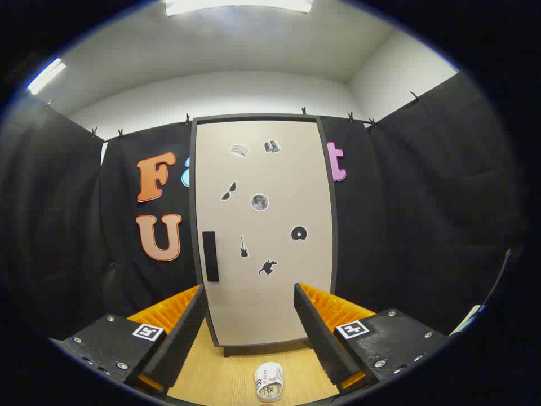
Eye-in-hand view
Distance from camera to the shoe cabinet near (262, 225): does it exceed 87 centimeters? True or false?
False
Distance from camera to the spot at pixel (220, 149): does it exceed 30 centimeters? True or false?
True
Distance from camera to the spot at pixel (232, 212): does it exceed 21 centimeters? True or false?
True
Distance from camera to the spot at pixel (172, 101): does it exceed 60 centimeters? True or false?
True
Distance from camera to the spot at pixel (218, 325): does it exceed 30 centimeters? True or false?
True
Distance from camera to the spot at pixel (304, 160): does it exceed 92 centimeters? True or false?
False
